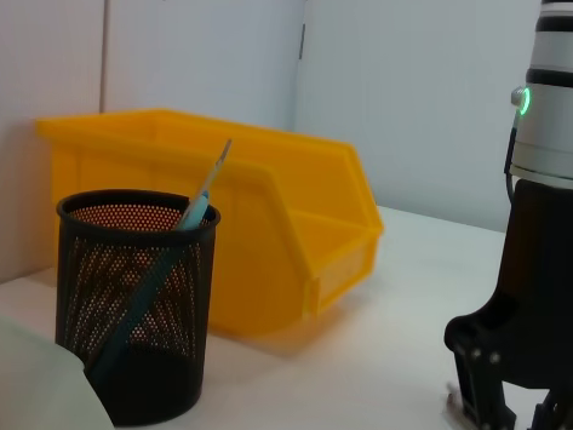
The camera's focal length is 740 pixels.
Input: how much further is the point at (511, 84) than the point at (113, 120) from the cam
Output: around 26.0 centimetres
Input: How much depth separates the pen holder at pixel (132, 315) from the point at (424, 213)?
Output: around 55.9 centimetres
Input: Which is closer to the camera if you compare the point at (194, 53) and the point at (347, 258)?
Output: the point at (347, 258)
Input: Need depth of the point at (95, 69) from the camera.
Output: around 58.7 centimetres
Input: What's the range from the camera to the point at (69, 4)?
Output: around 54.7 centimetres
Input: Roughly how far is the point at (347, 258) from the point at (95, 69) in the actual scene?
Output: around 25.1 centimetres
